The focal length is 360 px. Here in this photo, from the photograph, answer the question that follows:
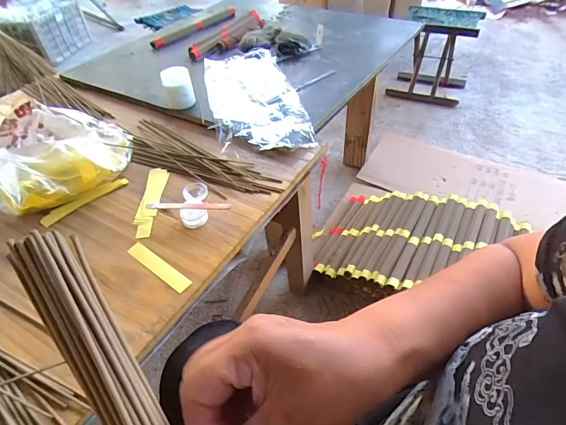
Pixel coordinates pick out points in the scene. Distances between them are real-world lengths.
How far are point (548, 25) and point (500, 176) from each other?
1.41 meters

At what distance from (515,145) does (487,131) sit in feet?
0.39

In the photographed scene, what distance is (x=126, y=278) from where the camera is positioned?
1.506 ft

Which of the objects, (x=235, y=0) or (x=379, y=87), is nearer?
(x=235, y=0)

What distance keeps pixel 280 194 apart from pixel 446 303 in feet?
1.15

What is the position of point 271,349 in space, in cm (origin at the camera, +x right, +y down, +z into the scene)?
(-0.5, 6.7, 17.6)

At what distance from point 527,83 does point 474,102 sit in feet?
1.05

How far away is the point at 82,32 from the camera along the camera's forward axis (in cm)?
235.2

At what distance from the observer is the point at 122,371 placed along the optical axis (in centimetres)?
17.4

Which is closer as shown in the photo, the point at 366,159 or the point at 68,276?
the point at 68,276

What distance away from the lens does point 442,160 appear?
48.50 inches

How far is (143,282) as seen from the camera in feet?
1.49

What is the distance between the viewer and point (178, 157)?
0.63 meters

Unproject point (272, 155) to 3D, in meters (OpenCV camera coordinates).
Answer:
(-0.018, -0.097, 0.617)

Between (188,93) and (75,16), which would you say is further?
(75,16)

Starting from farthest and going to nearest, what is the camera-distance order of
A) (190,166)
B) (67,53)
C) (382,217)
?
(67,53), (382,217), (190,166)

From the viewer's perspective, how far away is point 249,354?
17.4 centimetres

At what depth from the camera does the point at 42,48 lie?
205.4 centimetres

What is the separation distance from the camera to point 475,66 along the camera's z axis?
5.527ft

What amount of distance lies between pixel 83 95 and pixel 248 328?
2.784 feet

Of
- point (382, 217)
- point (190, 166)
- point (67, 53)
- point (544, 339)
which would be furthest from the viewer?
point (67, 53)

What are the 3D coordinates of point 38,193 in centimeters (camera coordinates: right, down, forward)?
(-35.9, -2.7, 53.1)

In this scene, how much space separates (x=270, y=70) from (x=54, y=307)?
72.5cm
